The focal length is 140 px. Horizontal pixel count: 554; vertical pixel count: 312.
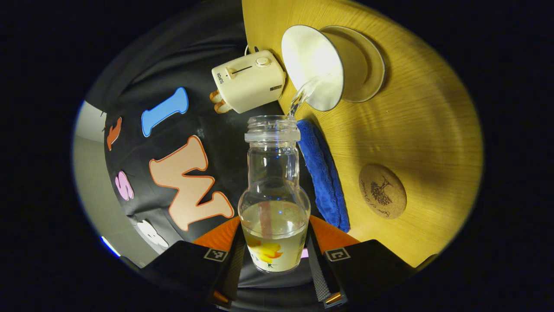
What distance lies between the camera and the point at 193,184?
472mm

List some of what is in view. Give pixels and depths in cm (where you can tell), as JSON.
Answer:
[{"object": "white teacup", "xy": [314, 65]}, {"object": "round cork coaster", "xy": [382, 191], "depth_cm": 16.1}, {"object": "folded blue towel", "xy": [322, 173], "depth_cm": 30.3}, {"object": "clear water bottle", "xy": [274, 191]}]

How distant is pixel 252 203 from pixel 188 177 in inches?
20.09

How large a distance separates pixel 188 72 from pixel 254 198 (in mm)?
776

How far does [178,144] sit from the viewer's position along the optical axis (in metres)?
0.48

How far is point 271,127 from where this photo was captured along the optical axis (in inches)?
3.61

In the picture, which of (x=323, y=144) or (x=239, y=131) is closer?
(x=323, y=144)

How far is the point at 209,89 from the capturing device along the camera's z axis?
0.50 m

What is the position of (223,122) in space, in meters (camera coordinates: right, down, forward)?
(-0.220, -0.165, 0.513)

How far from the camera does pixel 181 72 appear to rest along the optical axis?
451mm

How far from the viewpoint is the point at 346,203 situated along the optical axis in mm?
312

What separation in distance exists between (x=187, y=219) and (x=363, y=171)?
0.67m

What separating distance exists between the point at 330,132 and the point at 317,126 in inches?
2.27

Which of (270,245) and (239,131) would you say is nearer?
(270,245)

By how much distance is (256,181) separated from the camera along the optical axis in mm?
99

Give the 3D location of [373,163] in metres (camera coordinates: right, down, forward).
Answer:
(0.138, 0.009, 0.168)

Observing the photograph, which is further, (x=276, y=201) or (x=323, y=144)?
(x=323, y=144)

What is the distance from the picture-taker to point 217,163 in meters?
0.51
